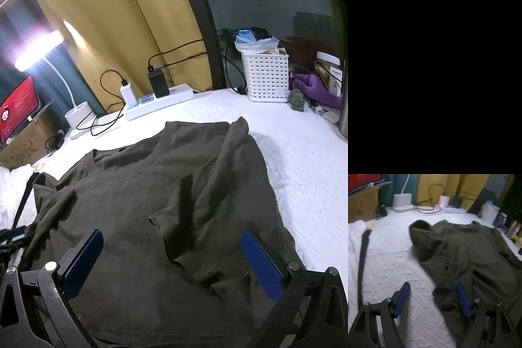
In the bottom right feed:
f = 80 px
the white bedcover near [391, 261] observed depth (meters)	0.139
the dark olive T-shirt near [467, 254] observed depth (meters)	0.176
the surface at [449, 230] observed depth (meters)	0.225
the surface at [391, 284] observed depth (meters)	0.114
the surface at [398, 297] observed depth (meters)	0.076
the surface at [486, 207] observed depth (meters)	0.369
